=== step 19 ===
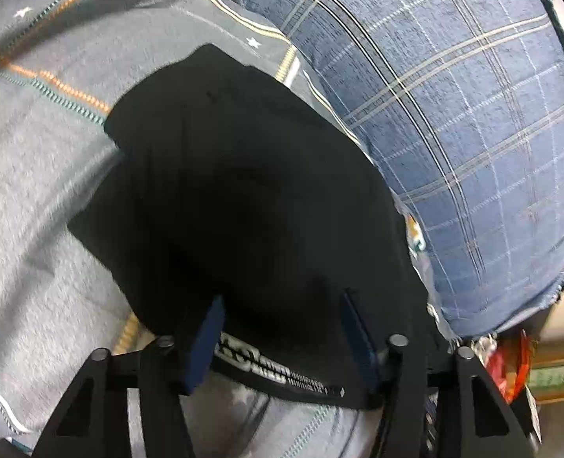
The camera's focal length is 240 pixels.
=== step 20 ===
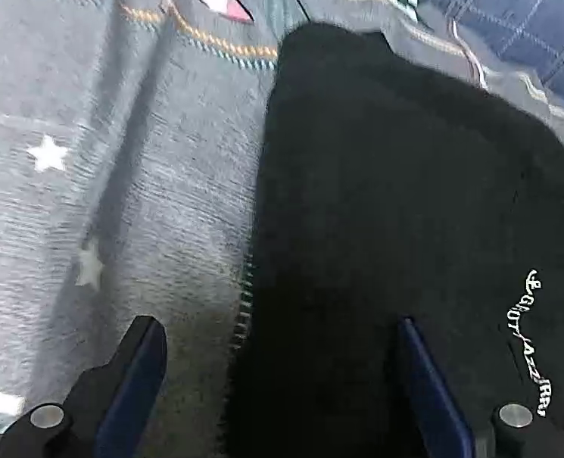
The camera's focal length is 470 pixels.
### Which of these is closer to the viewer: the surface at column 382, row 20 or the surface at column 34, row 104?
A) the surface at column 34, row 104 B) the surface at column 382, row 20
A

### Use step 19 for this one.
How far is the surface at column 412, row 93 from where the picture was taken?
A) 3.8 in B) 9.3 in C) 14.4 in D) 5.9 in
B

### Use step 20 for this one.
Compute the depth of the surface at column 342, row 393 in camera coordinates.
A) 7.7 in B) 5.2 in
B

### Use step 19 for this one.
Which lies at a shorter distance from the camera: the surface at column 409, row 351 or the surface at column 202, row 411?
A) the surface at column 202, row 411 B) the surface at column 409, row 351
B

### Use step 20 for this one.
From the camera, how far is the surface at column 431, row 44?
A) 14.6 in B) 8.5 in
A

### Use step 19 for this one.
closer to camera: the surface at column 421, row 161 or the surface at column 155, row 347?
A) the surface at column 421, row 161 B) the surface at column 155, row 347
B

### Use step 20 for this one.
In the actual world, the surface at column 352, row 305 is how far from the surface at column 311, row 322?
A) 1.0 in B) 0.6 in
B

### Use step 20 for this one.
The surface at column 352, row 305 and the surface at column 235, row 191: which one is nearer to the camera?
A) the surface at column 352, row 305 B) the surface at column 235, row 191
A

